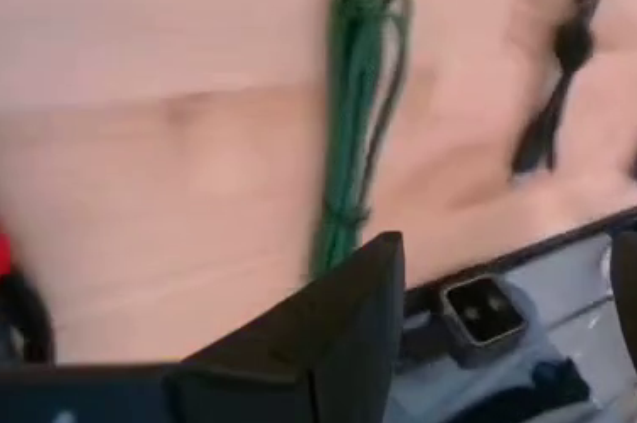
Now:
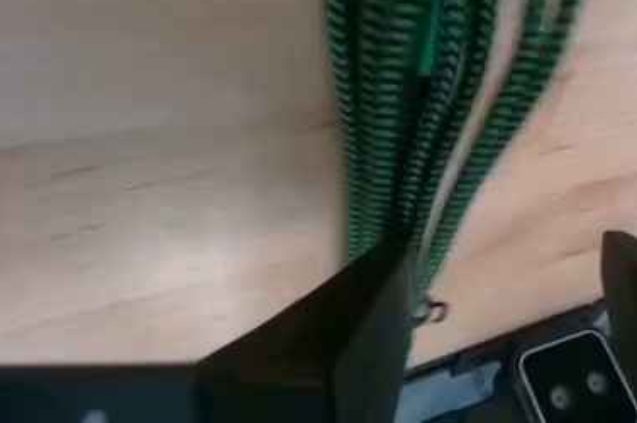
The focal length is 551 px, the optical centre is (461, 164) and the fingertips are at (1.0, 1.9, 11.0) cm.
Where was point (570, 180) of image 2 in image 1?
[445, 142]
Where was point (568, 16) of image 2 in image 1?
[405, 54]
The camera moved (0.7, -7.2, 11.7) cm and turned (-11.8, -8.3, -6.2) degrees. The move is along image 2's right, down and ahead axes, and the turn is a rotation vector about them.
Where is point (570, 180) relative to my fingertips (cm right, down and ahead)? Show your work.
Same point in image 1: (445, 142)
Lens distortion: small
Corrected for the turn = (445, 142) rotated by (11.8, 8.3, 6.2) degrees = (535, 28)
Parallax in y = 28 - 180 = -152 px
Pixels from centre = 28 - 164 = -136 px
Depth = (focal length · move down - pixels from centre · move ahead) / parallax = (551 · (-7.2) - (-136) · 11.7) / (-152) = (-3967.2 - (-1591.2)) / (-152) = -2376 / (-152) = 15.6 cm
Right of the camera = (x - centre x) · depth / focal length = (570 - 461) · 15.6 / 551 = 3.1 cm
Down from the camera = (y - centre y) · depth / focal length = (180 - 164) · 15.6 / 551 = 0.5 cm
From the fingertips = (right, down, depth) - fingertips = (3.1, 0.5, 15.6) - (1.0, 1.9, 11.0) = (2.1, -1.4, 4.6) cm
Would the fingertips close on that exact spot? no
